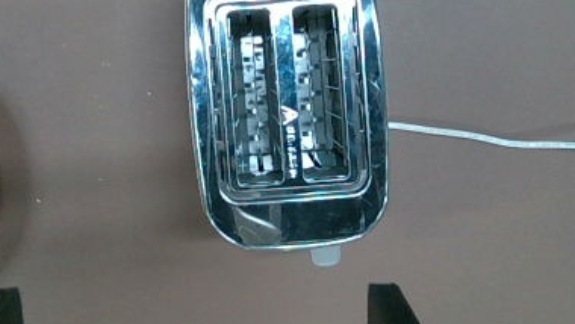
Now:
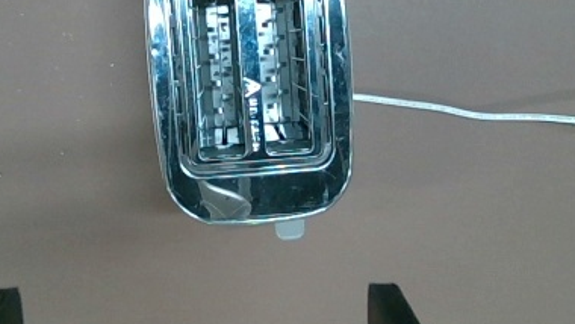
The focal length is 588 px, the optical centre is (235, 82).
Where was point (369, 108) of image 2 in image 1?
[404, 136]
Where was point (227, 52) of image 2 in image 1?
[261, 81]
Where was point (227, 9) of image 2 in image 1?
[262, 39]
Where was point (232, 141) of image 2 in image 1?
[268, 168]
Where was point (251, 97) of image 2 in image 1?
[289, 125]
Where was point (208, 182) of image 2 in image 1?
[245, 208]
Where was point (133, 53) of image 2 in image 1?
[171, 82]
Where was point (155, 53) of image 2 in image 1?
[195, 82]
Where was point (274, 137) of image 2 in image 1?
[310, 164]
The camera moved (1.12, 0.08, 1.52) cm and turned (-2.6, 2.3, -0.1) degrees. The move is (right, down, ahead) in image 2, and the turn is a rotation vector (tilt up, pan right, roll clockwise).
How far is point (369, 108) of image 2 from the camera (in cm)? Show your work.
Match in image 1: (404, 136)
Lens distortion: small
With the camera's turn undone = (404, 136) rotated by (2.6, -2.3, 0.1) degrees = (378, 109)
Parallax in x = 378 - 369 = 9 px, too small to triangulate
Depth ~ 63.2 cm
